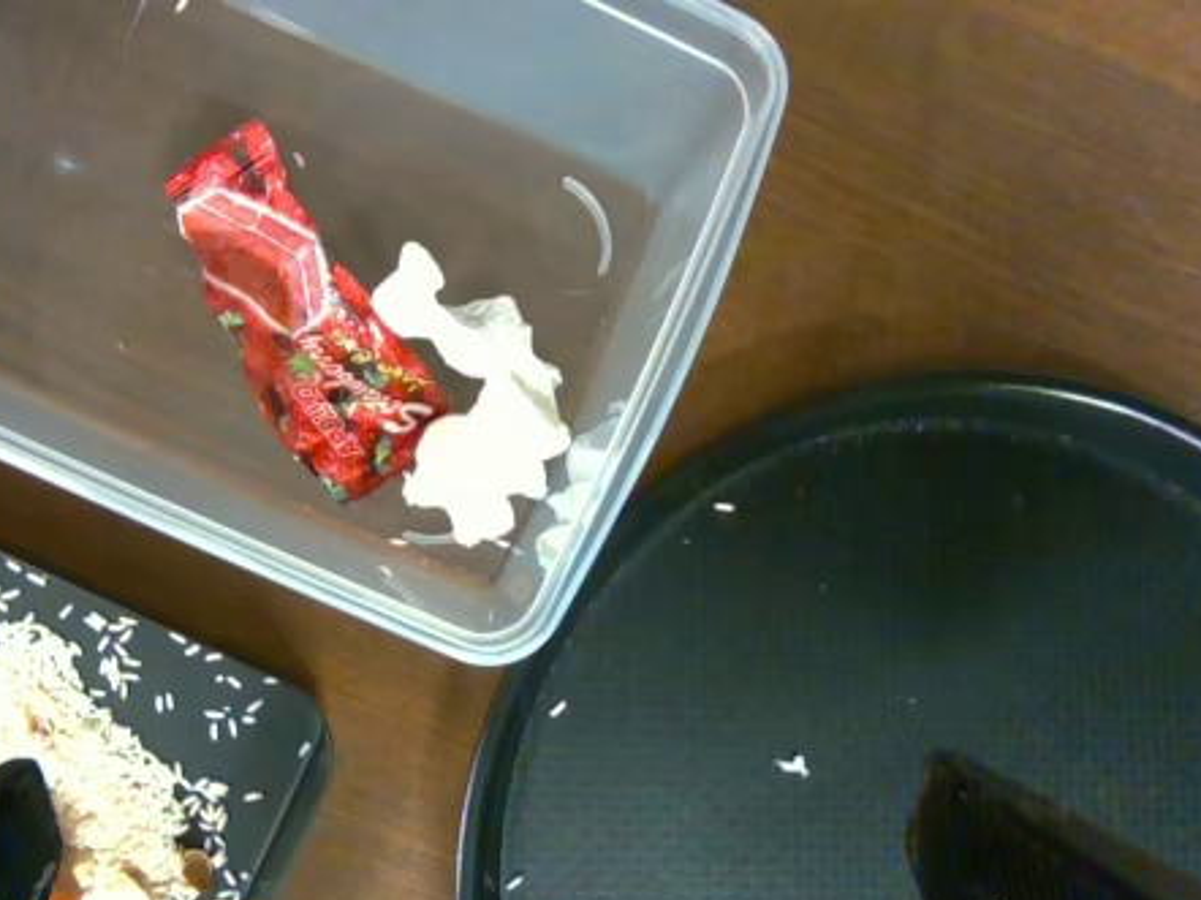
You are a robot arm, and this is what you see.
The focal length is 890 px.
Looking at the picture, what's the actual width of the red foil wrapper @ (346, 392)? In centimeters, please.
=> 4.6
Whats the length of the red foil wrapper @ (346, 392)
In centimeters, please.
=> 12.9
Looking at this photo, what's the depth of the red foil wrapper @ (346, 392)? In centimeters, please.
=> 31.2
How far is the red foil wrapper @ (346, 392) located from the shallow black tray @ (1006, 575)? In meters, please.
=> 0.252
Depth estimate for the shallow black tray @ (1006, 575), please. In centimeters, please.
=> 32.6
